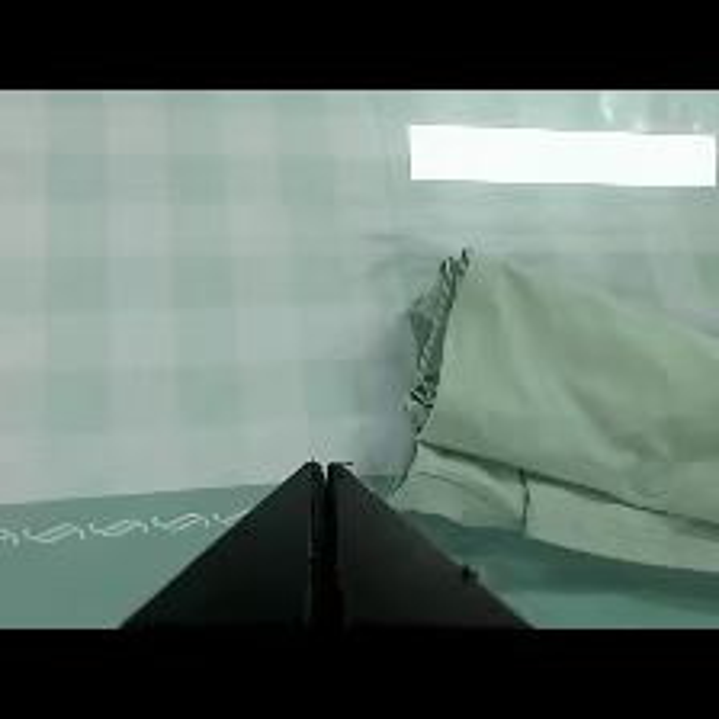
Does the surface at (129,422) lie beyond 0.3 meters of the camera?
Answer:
yes
